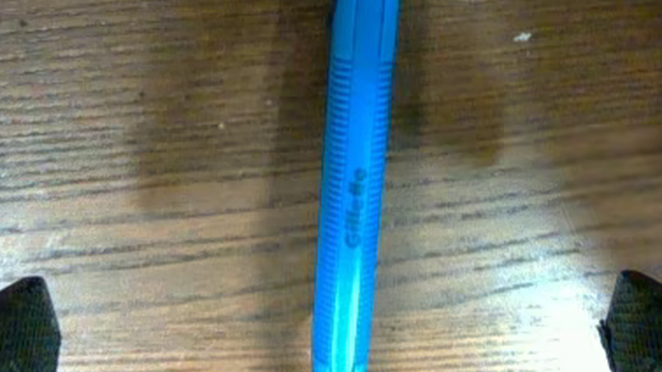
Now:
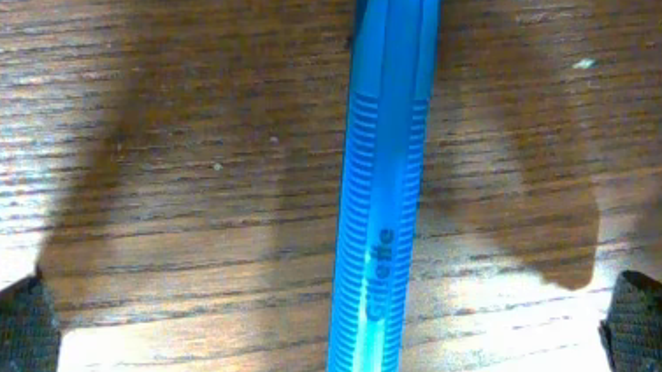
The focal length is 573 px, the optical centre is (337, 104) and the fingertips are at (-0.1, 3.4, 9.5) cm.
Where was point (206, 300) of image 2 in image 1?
[211, 245]
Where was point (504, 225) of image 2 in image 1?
[464, 176]
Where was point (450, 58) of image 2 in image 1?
[411, 33]
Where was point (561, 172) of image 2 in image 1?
[508, 130]
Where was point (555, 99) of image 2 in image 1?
[501, 67]
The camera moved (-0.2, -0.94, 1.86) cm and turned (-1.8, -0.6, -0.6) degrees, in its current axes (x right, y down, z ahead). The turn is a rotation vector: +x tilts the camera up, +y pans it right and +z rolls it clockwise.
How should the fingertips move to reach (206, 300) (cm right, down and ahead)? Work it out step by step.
Match in image 1: (211, 245)
Lens distortion: small
With the camera's turn undone = (211, 245) rotated by (1.8, 0.6, 0.6) degrees = (217, 224)
Parallax in y = 224 - 300 = -76 px
Pixels from centre = 224 - 104 = 120 px
Depth = (focal length * move down - pixels from centre * move ahead) / parallax = (573 * (-0.94) - 120 * 1.86) / (-76) = (-538.62 - 223.2) / (-76) = -761.82 / (-76) = 10.0 cm
Right of the camera = (x - centre x) * depth / focal length = (206 - 337) * 10.0 / 573 = -2.3 cm
Down from the camera = (y - centre y) * depth / focal length = (300 - 104) * 10.0 / 573 = 3.4 cm
From the fingertips = (right, down, depth) - fingertips = (-2.3, 3.4, 10.0) - (-0.1, 3.4, 9.5) = (-2.2, 0.0, 0.5) cm
Between the fingers? maybe
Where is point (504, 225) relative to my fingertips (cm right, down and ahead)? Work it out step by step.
Match in image 1: (464, 176)
Lens distortion: small
With the camera's turn undone = (464, 176) rotated by (1.8, 0.6, 0.6) degrees = (469, 159)
Parallax in y = 159 - 225 = -66 px
Pixels from centre = 159 - 104 = 55 px
Depth = (focal length * move down - pixels from centre * move ahead) / parallax = (573 * (-0.94) - 55 * 1.86) / (-66) = (-538.62 - 102.3) / (-66) = -640.92 / (-66) = 9.7 cm
Right of the camera = (x - centre x) * depth / focal length = (504 - 337) * 9.7 / 573 = 2.8 cm
Down from the camera = (y - centre y) * depth / focal length = (225 - 104) * 9.7 / 573 = 2.0 cm
From the fingertips = (right, down, depth) - fingertips = (2.8, 2.0, 9.7) - (-0.1, 3.4, 9.5) = (2.9, -1.4, 0.2) cm
Between the fingers? maybe
